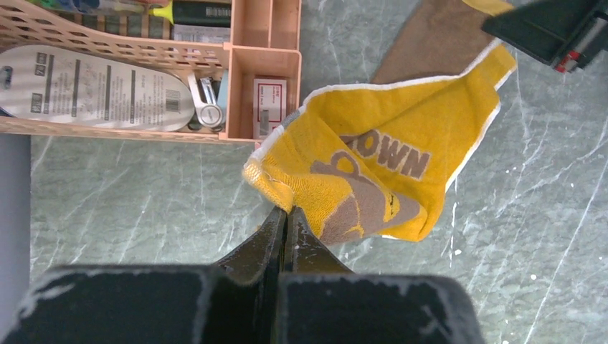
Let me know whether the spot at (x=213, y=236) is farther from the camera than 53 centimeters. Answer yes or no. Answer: no
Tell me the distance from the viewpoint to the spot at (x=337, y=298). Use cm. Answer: about 3.2 centimeters
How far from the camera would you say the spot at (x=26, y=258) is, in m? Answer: about 0.351 meters
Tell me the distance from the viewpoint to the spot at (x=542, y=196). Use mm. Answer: about 399 millimeters
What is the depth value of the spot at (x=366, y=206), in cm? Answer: about 20.4 centimeters
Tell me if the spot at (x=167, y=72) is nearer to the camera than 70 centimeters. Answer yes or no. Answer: yes
